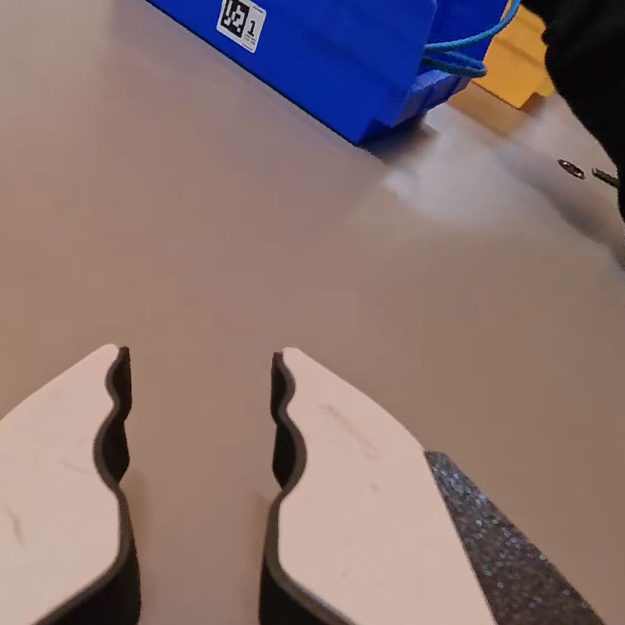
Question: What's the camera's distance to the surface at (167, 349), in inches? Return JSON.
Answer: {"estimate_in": 8.7}

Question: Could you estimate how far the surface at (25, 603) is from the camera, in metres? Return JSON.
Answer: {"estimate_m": 0.055}

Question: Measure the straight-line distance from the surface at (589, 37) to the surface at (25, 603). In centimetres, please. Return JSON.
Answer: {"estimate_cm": 52.9}

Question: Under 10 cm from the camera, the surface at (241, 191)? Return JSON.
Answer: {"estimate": false}

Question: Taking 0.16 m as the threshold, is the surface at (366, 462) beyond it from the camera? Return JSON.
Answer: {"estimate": false}

